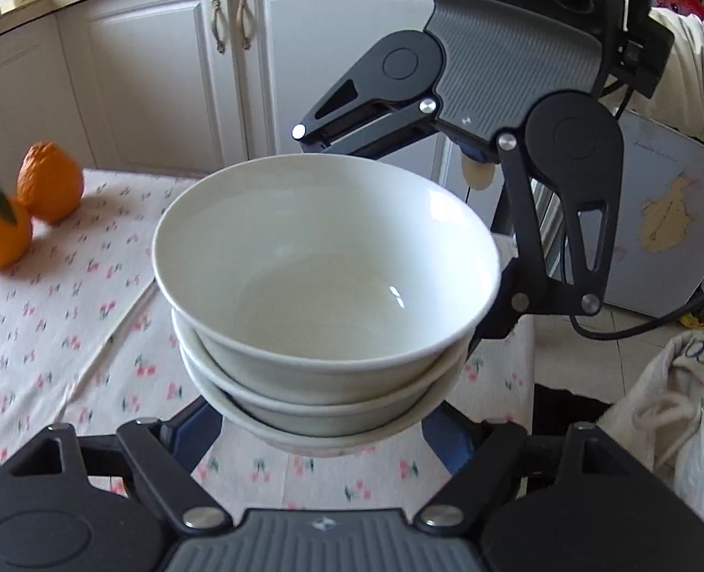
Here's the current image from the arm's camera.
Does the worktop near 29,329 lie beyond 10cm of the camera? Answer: Yes.
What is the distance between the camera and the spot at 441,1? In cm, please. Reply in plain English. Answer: 14.2cm from the camera.
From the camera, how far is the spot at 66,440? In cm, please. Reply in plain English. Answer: About 7.2cm.
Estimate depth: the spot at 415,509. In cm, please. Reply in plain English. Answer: Estimated at 19.3cm.
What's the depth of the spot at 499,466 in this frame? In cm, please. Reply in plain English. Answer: Roughly 7.7cm.
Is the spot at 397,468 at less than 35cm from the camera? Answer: Yes.
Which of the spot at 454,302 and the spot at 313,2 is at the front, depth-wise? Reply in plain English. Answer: Should be the spot at 454,302.
